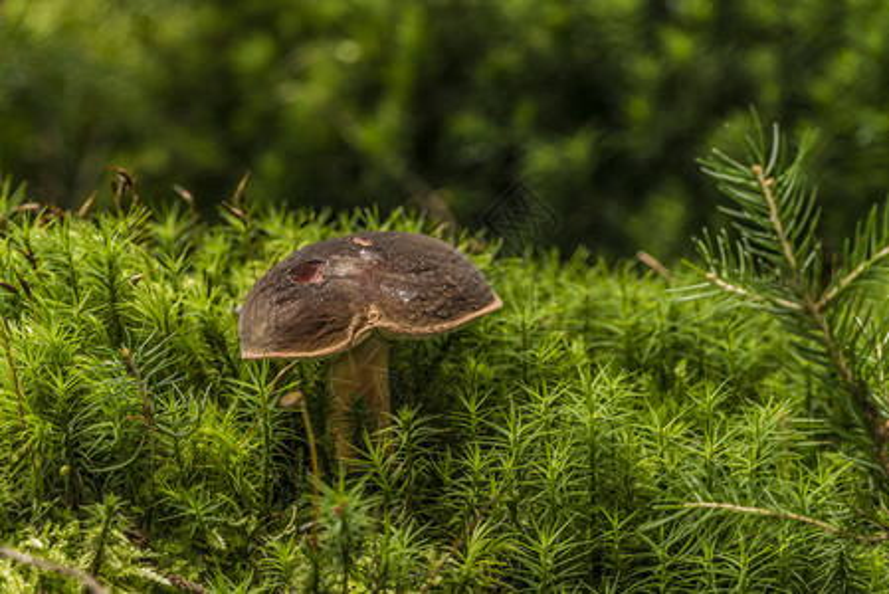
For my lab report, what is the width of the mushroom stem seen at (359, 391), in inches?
Probably around 0.6 inches.
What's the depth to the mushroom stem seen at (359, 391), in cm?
Close to 33.1 centimeters.
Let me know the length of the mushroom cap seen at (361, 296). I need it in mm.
Best guess, 58 millimeters.
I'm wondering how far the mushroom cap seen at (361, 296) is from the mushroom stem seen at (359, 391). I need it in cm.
3.2 centimeters or so.
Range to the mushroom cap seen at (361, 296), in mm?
The mushroom cap seen at (361, 296) sits about 310 millimeters away.
